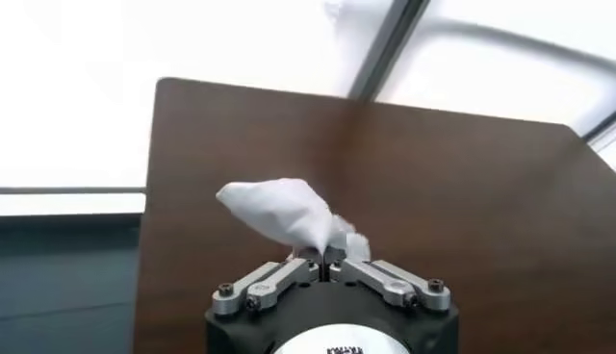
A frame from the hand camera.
**Question:** Give me the depth of point (32, 206). Answer in millimetres.
**Answer:** Roughly 976 millimetres.

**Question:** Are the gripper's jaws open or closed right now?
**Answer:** Closed

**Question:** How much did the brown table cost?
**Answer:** Can't tell from the photo

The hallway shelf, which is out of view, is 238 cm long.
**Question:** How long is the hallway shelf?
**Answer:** 238 cm

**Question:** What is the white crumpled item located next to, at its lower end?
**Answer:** The gripper's fingertips

**Question:** For the log: distance between point (212, 222) and the spot at (284, 213)? Answer in millimetres.
**Answer:** Somewhere around 234 millimetres.

